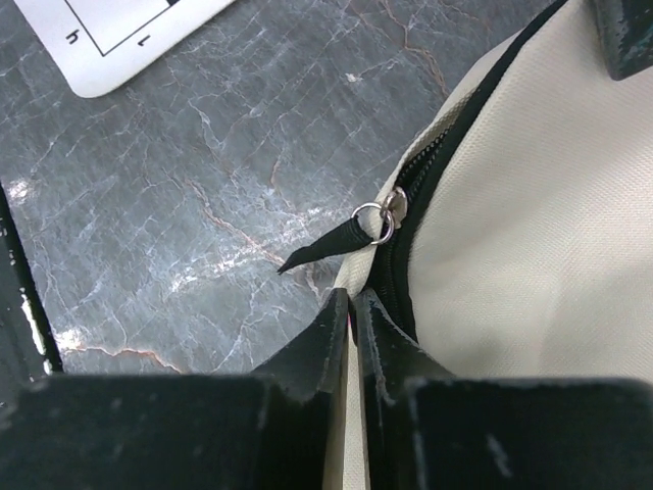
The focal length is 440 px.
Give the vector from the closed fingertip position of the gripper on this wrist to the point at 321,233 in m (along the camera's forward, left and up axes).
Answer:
(0.029, 0.011, 0.022)

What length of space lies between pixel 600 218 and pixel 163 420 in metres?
0.146

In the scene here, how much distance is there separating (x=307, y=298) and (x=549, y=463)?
0.149 m

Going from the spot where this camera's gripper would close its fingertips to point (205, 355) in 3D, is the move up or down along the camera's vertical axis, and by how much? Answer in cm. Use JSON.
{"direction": "down", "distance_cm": 2.7}

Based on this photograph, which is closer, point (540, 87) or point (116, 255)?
point (540, 87)

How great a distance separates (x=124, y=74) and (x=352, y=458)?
0.184m

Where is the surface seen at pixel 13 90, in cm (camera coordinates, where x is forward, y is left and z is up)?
(20.9, 14.2, 7.0)

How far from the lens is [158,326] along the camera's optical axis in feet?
0.610

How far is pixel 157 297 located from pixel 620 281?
0.175m

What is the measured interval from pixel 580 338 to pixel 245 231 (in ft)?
0.432

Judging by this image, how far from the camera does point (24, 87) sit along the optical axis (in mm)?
209

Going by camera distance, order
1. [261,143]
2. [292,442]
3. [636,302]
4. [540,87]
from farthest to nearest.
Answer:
[261,143], [636,302], [540,87], [292,442]

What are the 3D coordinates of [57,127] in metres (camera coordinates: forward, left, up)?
(0.204, 0.119, 0.052)

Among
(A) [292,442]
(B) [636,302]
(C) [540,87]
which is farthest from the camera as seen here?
(B) [636,302]

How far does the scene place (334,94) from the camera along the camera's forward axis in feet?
0.603

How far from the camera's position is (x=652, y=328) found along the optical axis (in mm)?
140

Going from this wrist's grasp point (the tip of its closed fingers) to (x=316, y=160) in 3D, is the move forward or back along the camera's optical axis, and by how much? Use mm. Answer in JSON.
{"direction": "forward", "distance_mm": 33}

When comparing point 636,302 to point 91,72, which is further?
point 91,72

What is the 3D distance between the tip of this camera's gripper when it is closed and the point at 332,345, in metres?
0.055

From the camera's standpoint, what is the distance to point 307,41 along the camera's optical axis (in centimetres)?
18.8

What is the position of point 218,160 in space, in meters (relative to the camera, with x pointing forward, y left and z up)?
(0.189, 0.045, 0.035)

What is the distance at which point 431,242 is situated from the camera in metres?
0.130

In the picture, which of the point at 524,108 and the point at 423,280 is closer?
the point at 524,108

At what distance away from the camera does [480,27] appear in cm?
17.6

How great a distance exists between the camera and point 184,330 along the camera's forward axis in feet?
0.604

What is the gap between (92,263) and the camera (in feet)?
0.636

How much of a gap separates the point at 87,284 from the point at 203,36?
11.8 cm
